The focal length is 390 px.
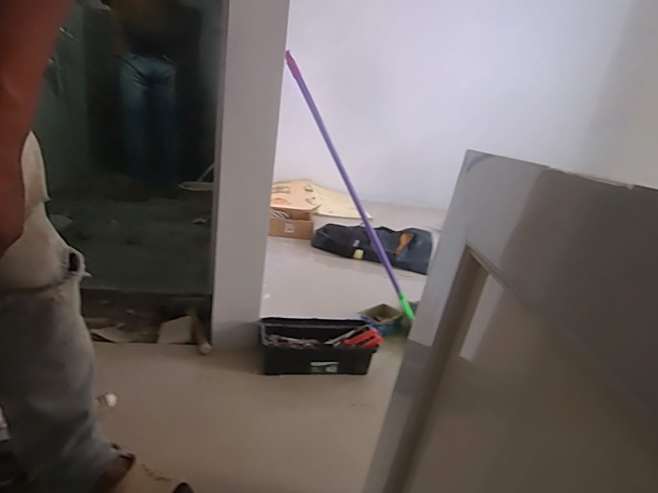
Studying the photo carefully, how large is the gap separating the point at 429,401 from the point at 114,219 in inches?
81.33

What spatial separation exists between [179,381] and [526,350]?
2.568 feet

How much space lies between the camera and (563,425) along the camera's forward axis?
719mm

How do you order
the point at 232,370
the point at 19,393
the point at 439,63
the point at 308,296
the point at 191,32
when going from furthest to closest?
the point at 191,32 → the point at 439,63 → the point at 308,296 → the point at 232,370 → the point at 19,393

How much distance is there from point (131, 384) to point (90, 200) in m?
1.738

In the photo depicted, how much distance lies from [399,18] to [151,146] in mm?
1696

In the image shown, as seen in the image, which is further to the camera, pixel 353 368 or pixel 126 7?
pixel 126 7

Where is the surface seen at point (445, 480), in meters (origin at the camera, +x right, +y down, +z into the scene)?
(0.214, 0.429, 0.714)

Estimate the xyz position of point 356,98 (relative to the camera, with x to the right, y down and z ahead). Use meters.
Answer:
(0.160, -0.848, 2.227)

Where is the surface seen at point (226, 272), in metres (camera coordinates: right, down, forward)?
(-0.267, 0.067, 1.009)

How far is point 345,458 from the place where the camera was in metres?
0.788

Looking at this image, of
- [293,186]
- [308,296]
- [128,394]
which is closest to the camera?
[128,394]

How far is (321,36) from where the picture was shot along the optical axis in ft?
7.031

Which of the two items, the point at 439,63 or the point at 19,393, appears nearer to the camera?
the point at 19,393

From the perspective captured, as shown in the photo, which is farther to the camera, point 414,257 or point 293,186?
point 293,186

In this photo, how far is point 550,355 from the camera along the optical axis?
75.1cm

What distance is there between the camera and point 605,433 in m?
0.690

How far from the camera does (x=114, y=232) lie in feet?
6.170

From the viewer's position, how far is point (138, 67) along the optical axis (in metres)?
2.310

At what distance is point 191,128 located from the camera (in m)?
2.400

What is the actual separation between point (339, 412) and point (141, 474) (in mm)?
435

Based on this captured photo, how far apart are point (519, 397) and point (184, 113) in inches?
91.19

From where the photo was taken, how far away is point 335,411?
0.905 meters
